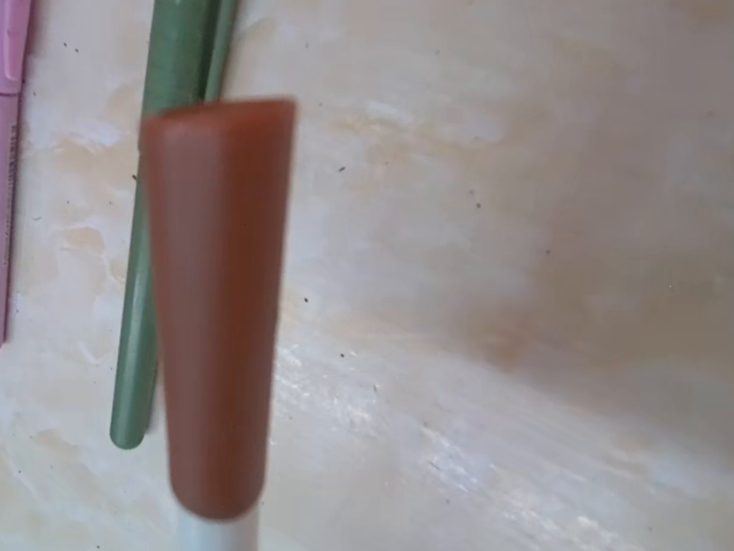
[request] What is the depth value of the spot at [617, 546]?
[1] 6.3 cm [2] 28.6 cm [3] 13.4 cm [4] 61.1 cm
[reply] 3
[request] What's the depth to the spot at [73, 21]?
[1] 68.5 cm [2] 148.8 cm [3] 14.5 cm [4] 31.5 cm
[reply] 3
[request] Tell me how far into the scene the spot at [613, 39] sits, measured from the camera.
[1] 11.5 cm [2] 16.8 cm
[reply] 1
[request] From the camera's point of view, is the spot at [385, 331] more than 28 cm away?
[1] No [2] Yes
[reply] 1
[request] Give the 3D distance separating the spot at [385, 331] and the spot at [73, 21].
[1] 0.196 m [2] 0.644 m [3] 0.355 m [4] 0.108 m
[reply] 4
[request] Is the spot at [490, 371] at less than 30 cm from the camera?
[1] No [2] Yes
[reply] 2
